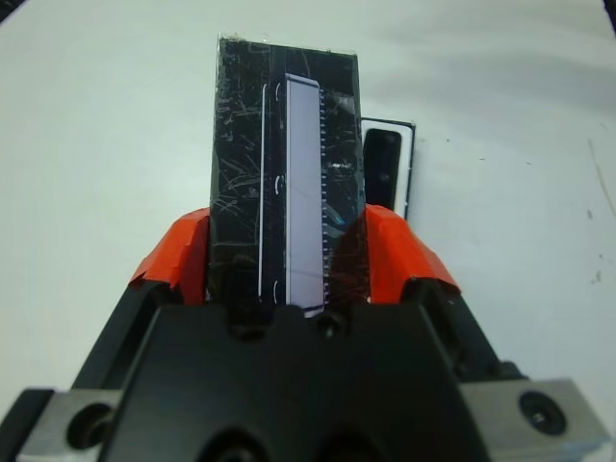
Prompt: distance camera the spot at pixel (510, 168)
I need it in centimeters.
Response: 24 cm from the camera.

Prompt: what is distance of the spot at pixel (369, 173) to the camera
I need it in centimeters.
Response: It's roughly 22 cm from the lens.

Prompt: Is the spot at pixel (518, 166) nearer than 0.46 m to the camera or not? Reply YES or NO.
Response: YES

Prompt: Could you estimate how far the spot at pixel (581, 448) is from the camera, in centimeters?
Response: Roughly 4 cm.

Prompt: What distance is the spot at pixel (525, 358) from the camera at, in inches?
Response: That's 7 in.

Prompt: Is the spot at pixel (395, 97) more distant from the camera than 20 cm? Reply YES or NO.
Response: YES

